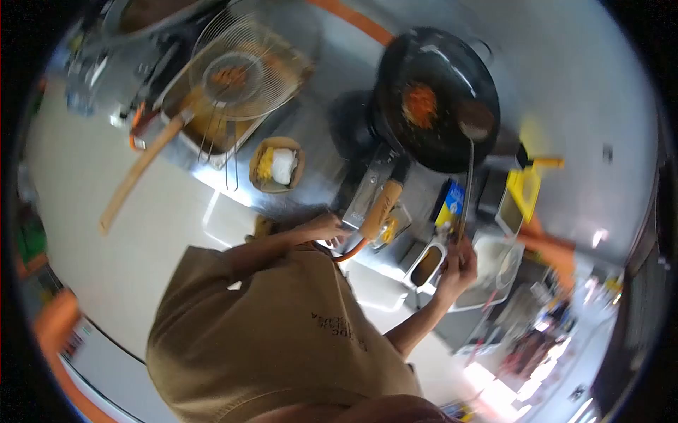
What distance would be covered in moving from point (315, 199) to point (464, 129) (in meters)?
0.44

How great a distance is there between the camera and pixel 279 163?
49.5 cm

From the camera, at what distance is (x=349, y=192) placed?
0.69 metres

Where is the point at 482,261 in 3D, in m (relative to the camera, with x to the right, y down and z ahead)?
(0.695, 0.239, 0.905)

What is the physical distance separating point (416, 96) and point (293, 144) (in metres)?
0.36

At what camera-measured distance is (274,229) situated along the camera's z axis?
2.156ft

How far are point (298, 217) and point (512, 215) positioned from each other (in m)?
1.02

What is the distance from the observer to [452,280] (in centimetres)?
36.7

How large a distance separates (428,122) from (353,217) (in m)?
0.34

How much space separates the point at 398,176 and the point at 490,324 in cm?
136.9

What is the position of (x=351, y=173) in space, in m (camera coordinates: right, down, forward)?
(0.022, -0.124, 0.661)

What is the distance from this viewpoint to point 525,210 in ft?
2.42

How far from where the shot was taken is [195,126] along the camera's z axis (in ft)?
1.32

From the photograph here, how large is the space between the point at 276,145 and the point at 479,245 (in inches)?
36.14

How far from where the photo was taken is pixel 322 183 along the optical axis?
0.62m

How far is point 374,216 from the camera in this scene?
0.42 meters

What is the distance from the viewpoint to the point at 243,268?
1.304 ft

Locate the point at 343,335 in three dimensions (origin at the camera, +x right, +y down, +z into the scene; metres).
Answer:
(0.000, 0.145, 0.229)
